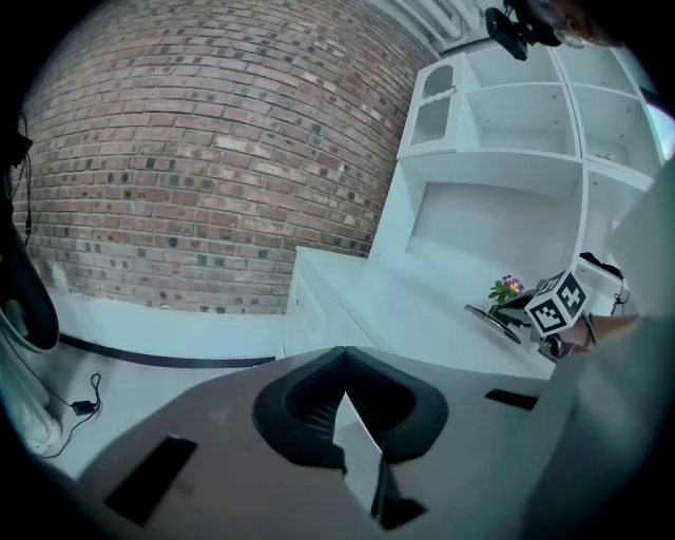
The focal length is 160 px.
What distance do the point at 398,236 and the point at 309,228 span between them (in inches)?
17.75

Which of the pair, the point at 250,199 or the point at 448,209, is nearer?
the point at 250,199

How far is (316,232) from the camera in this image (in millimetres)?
735

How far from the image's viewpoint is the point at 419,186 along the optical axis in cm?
73.8

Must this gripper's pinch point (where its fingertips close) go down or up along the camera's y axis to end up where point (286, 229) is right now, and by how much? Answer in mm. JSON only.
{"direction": "up", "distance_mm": 230}

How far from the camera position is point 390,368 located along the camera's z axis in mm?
74

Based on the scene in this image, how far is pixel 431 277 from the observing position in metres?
0.738

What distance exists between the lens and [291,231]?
67.8 centimetres

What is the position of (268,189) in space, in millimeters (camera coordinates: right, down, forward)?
(-289, -321, 564)

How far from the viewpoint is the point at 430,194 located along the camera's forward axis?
2.569ft

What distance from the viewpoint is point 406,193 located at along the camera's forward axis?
0.719 meters

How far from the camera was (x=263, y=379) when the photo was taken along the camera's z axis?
0.209ft

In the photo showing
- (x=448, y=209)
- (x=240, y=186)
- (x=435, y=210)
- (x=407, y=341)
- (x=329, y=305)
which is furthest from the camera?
(x=435, y=210)

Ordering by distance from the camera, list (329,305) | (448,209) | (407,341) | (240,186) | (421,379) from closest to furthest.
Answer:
(421,379) < (407,341) < (329,305) < (240,186) < (448,209)

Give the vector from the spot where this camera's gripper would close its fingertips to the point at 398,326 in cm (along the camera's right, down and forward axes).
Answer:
(8.3, 3.7, 12.9)

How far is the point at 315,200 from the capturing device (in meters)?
0.674

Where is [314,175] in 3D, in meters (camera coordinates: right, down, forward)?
(-0.114, -0.408, 0.627)

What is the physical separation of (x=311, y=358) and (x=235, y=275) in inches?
27.39

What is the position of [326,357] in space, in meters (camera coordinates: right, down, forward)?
(-0.009, 0.054, 0.092)

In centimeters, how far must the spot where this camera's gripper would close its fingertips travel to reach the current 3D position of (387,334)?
12.0

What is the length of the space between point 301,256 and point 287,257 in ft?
0.686

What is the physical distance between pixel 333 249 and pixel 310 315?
0.457m

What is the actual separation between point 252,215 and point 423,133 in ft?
2.616

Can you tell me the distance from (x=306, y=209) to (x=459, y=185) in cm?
76.5

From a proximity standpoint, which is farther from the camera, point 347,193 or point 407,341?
point 347,193

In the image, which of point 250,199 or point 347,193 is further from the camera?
point 347,193

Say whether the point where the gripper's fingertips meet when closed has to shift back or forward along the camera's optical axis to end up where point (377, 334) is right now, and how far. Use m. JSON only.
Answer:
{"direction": "forward", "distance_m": 0.100}
